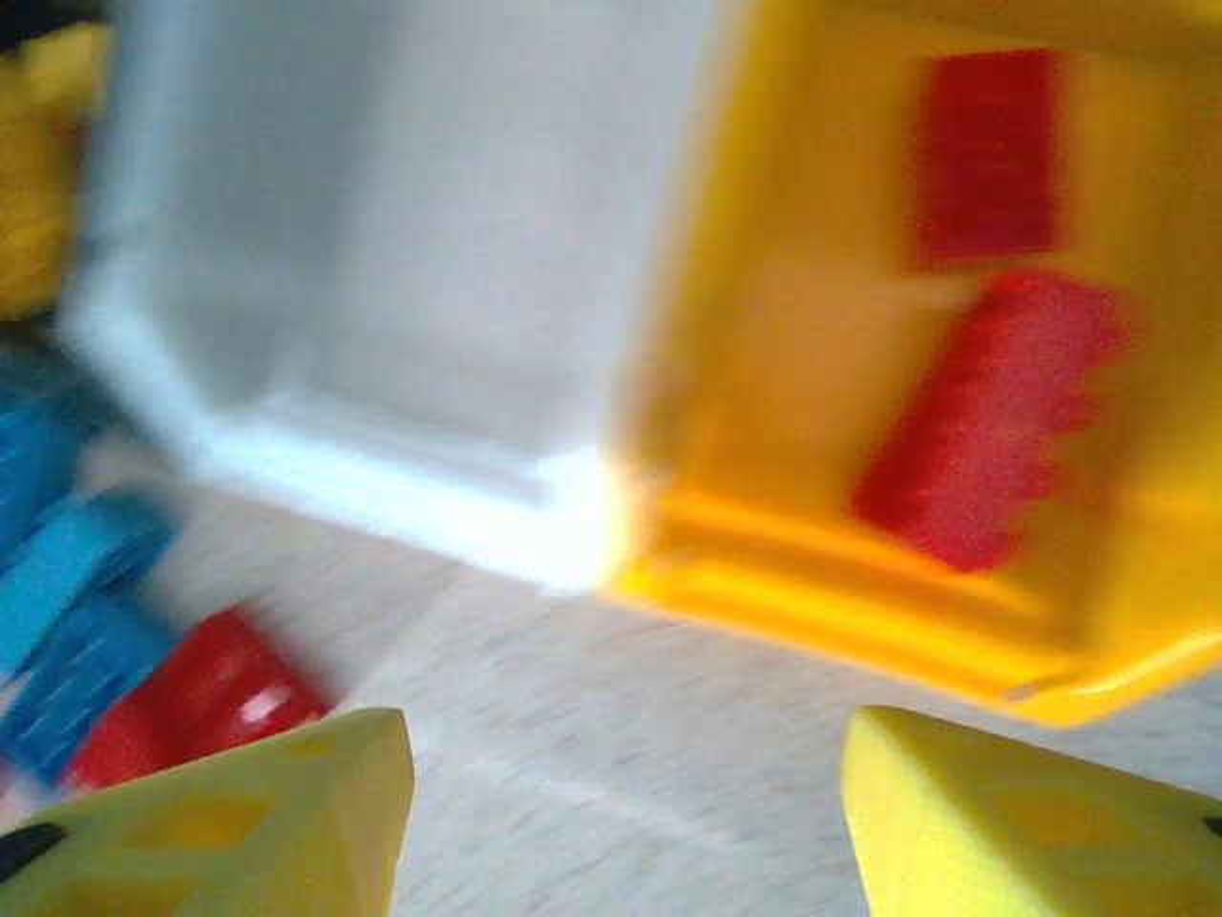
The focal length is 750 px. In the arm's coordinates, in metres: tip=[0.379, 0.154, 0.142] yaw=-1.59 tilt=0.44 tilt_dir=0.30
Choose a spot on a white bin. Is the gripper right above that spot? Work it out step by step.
White bin: pixel (382, 249)
Where the gripper would land: (676, 591)
Offset right in the picture ≈ -0.093 m
Offset up in the picture ≈ 0.096 m
Picture right, in the arm's axes = (cos(yaw), sin(yaw)) = (cos(-1.59), sin(-1.59)) = (-0.019, -1.000)
Picture up, in the arm's axes = (-sin(yaw), cos(yaw)) = (1.000, -0.019)
Move = offset right · picture right + offset up · picture up = -0.093 · (-0.019, -1.000) + 0.096 · (1.000, -0.019) = (0.098, 0.091) m
Target = tip + move = (0.379, 0.154) + (0.098, 0.091) = (0.477, 0.245) m
Distance to move = √(0.098² + 0.091²) = 0.134 m
Lined up (within 0.02 m)? 0.134 ≥ 0.02, so no
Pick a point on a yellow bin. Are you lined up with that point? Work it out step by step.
Yellow bin: pixel (823, 554)
Where the gripper would land: (676, 591)
Offset right in the picture ≈ 0.037 m
Offset up in the picture ≈ 0.006 m
Picture right, in the arm's axes = (cos(yaw), sin(yaw)) = (cos(-1.59), sin(-1.59)) = (-0.019, -1.000)
Picture up, in the arm's axes = (-sin(yaw), cos(yaw)) = (1.000, -0.019)
Move = offset right · picture right + offset up · picture up = 0.037 · (-0.019, -1.000) + 0.006 · (1.000, -0.019) = (0.005, -0.037) m
Target = tip + move = (0.379, 0.154) + (0.005, -0.037) = (0.384, 0.117) m
Distance to move = √(0.005² + (-0.037)²) = 0.037 m
Lined up (within 0.02 m)? 0.037 ≥ 0.02, so no
